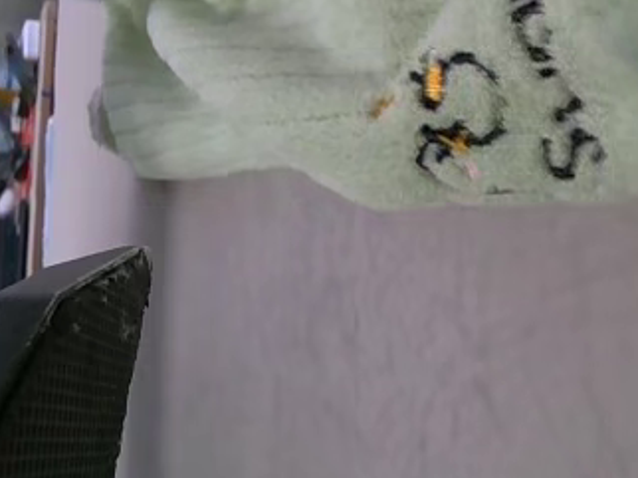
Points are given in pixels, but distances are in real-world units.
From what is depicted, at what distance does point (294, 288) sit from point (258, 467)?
7.0cm

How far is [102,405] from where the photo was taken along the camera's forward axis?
8.5 centimetres

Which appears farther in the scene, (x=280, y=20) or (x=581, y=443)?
(x=280, y=20)

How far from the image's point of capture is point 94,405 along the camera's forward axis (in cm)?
8.2

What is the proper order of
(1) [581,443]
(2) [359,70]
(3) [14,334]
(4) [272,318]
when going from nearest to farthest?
(3) [14,334], (1) [581,443], (2) [359,70], (4) [272,318]

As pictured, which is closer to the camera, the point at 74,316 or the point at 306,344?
the point at 74,316

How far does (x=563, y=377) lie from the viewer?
5.95 inches

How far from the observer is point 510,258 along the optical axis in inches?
6.48

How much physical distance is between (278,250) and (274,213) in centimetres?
1.4

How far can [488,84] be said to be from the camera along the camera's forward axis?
0.14 metres

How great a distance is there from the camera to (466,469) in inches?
7.03

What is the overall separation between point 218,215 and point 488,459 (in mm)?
184

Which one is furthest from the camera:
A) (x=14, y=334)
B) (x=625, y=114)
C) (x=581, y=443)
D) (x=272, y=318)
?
(x=272, y=318)

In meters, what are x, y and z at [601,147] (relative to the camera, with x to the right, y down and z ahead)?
(0.046, -0.015, 0.123)

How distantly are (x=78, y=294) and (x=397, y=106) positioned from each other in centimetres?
10.8

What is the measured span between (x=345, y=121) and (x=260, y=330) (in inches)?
4.49

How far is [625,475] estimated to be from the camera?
0.14m

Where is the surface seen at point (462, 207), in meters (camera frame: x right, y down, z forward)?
(0.033, -0.007, 0.179)

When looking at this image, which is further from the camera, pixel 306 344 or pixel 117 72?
pixel 117 72

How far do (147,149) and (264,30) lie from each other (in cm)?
14.2

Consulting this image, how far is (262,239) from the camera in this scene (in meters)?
0.29

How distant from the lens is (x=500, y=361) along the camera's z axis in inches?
6.63

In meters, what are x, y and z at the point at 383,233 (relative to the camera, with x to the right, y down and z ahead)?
(0.018, -0.002, 0.212)
